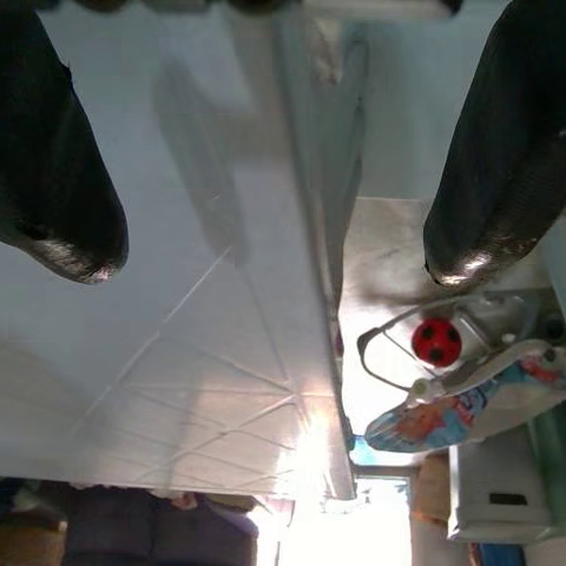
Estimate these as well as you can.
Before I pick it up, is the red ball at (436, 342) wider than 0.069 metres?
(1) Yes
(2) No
(1)
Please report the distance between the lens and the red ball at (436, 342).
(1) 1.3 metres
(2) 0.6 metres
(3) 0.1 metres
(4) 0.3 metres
(1)
